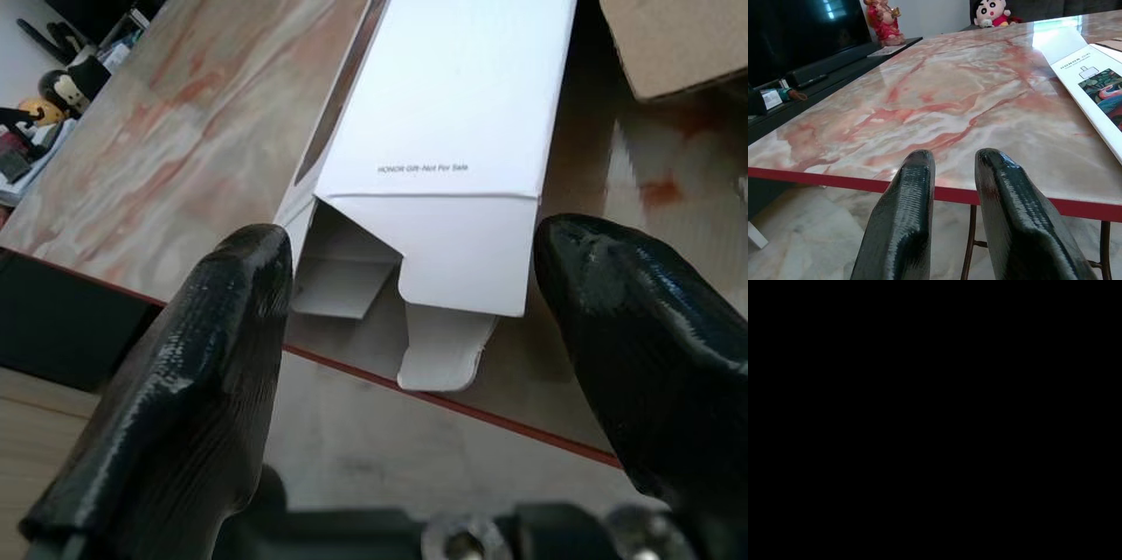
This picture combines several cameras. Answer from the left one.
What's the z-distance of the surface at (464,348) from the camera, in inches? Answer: approximately 3.7 inches
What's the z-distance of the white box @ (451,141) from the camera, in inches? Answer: approximately 4.2 inches
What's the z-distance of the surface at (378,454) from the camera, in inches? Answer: approximately 36.7 inches
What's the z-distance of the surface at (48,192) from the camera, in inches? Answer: approximately 17.7 inches
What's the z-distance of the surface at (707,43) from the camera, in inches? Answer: approximately 3.1 inches
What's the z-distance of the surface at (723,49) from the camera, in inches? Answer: approximately 3.0 inches
